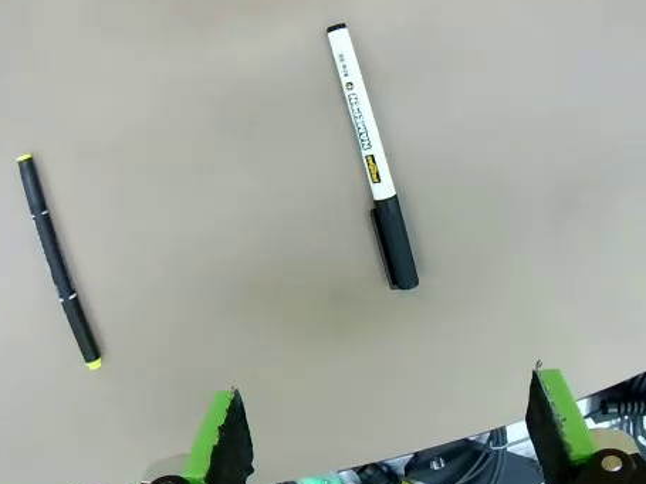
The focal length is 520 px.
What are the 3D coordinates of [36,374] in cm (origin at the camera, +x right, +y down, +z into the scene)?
(-19.4, 8.9, 30.2)

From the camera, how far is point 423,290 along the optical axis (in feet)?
0.898

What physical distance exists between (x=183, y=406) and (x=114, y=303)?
0.078 meters

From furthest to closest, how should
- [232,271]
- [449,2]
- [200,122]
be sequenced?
[232,271], [200,122], [449,2]

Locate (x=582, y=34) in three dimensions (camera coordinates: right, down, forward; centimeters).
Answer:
(13.4, -10.8, 22.9)

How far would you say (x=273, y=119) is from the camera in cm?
24.9

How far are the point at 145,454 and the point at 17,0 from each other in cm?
29.7

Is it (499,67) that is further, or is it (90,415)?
(90,415)

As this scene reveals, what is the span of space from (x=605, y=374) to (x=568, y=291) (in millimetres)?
71

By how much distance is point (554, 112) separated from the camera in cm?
24.2

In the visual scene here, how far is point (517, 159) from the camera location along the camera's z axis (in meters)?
0.251

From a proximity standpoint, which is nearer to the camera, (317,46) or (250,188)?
(317,46)

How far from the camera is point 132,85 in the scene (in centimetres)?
24.5

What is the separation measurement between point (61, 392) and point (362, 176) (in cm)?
24.2

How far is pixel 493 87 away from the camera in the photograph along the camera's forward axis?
240 millimetres

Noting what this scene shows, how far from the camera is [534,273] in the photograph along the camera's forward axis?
26.9 cm

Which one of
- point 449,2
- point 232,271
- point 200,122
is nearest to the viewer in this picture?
point 449,2

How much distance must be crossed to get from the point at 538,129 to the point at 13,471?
1.461 ft

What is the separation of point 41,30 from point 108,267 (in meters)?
0.139

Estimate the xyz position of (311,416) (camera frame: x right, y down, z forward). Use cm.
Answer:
(-0.8, 10.6, 30.1)

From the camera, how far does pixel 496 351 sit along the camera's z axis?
0.284 m

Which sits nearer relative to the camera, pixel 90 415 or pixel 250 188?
pixel 250 188

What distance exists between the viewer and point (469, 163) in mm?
252
